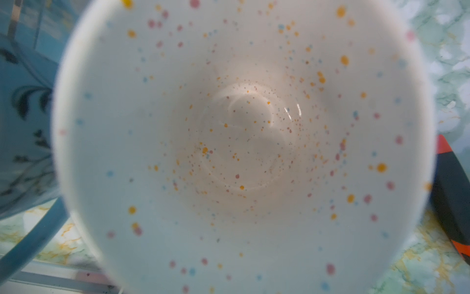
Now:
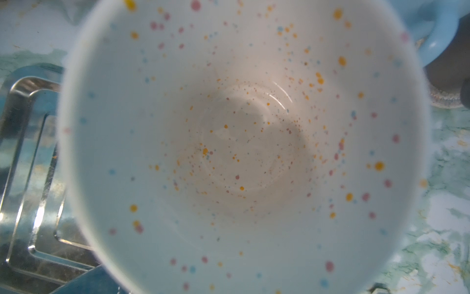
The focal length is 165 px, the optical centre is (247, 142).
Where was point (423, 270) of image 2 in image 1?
[459, 103]
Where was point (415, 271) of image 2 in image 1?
[451, 105]
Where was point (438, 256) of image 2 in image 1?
out of view
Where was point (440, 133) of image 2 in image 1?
out of view
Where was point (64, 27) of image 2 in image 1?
out of view
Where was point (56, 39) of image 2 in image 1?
out of view
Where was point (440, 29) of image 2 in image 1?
out of view
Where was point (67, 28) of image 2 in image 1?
out of view
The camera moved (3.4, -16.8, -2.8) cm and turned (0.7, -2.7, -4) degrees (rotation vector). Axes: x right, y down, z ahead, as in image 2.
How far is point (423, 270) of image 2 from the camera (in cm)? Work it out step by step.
Match in image 1: (459, 103)
Lens distortion: small, but non-square pixels can throw off triangulation
Depth by eye ~ 19.9 cm
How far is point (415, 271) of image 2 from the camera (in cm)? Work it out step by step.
Match in image 1: (451, 105)
Lens distortion: small, but non-square pixels can throw off triangulation
Depth by eye ~ 19.9 cm
